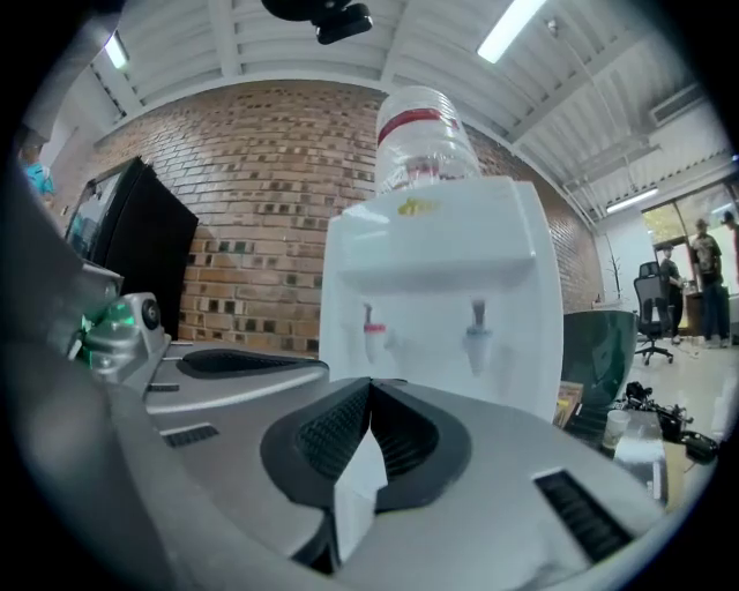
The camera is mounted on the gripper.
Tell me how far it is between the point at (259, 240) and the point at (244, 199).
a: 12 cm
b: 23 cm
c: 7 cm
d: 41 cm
b: 23 cm
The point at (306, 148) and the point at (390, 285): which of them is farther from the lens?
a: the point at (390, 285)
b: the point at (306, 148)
b: the point at (306, 148)
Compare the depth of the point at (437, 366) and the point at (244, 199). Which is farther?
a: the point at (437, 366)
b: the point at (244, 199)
b: the point at (244, 199)
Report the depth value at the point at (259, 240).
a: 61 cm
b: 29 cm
a: 61 cm
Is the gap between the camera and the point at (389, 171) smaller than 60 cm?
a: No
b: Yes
b: Yes
